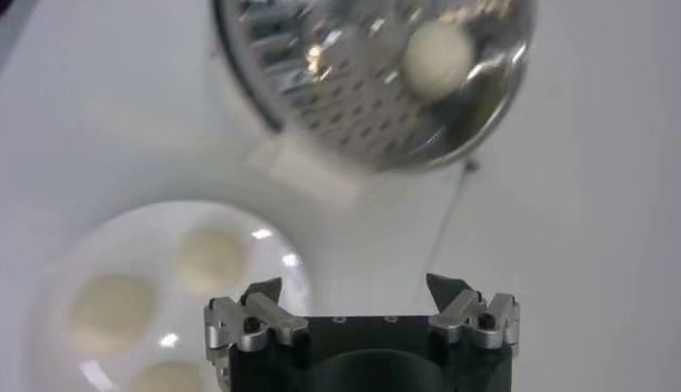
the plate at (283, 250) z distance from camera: 46.7 centimetres
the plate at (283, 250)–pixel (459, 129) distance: 26.3 centimetres
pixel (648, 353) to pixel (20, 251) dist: 127.3 centimetres
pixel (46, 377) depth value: 38.2 centimetres
